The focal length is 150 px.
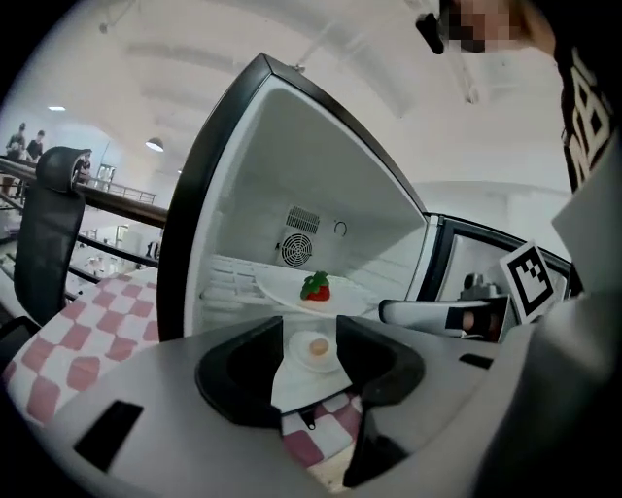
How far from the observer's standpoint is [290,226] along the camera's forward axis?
33.4 centimetres

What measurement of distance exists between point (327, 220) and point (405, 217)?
19.1 centimetres

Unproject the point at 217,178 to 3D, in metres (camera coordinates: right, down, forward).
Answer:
(-0.060, -0.044, 0.080)

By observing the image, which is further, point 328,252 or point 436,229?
point 328,252

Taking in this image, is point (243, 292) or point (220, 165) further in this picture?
point (243, 292)

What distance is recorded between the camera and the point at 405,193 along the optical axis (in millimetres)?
201

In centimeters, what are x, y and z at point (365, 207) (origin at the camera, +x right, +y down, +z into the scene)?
(12.0, -8.6, 30.1)

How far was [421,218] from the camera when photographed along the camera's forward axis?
0.844 ft

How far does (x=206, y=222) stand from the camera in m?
0.082

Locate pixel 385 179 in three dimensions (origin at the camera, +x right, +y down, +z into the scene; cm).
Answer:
(10.4, -9.4, 18.0)

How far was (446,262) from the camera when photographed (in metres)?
0.230

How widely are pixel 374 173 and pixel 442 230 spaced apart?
0.211 metres

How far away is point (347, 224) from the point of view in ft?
1.386

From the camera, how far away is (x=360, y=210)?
327mm

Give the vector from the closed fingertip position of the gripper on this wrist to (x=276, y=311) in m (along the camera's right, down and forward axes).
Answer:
(-0.096, 0.115, 0.248)

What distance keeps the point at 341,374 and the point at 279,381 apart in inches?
5.89

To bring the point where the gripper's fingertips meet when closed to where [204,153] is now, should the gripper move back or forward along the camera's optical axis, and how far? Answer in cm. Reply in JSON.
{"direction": "back", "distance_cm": 3.8}

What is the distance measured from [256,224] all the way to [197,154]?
0.747ft

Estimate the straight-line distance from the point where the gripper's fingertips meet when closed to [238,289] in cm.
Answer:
9.3

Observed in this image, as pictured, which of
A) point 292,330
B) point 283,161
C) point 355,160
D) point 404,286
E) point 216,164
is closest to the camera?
point 216,164

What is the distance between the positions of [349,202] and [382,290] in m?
0.221

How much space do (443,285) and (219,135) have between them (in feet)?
1.280

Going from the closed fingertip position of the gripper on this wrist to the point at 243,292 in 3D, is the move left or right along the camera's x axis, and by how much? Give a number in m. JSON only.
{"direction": "left", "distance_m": 0.078}

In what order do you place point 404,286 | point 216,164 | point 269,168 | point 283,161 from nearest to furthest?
point 216,164, point 283,161, point 269,168, point 404,286

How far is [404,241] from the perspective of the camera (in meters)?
0.306

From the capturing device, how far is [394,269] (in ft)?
1.030
